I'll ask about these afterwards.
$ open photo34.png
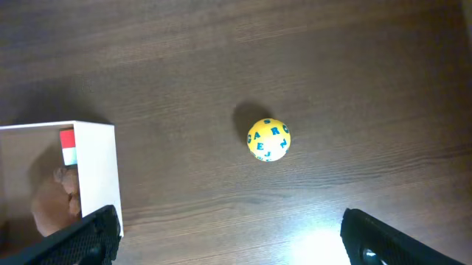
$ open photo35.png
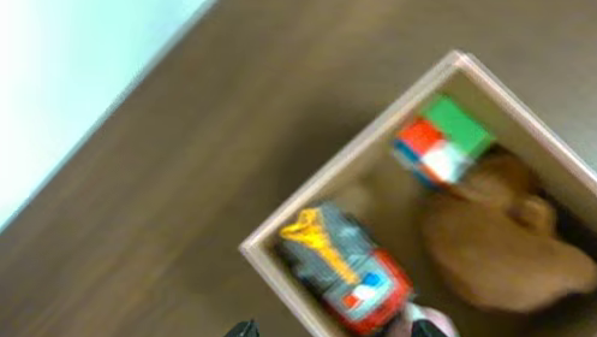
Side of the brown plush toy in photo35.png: right.
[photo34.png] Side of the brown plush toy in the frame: left.
